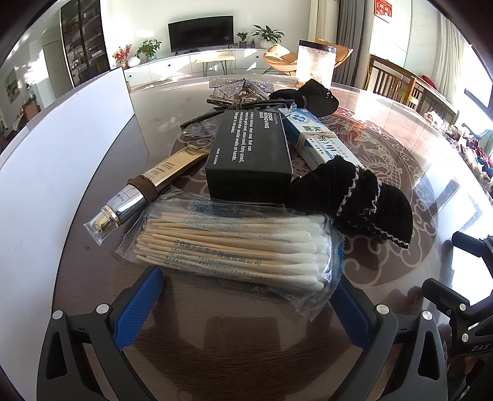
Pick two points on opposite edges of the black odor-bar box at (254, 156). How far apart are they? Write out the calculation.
Real size ≈ 5.7 cm
Edge pixels: (209, 155), (289, 157)
Size in pixels = √((289 − 209)² + (157 − 155)²) = 80 px
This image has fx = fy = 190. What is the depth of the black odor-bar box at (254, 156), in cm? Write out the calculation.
Distance = focal length × real size / size in pixels = 190 × 5.7 / 80 = 13.5 cm
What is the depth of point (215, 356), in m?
0.085
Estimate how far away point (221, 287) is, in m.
0.111
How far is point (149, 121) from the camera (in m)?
0.248
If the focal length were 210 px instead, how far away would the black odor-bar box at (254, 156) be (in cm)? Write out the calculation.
Distance = focal length × real size / size in pixels = 210 × 5.7 / 80 = 15.0 cm
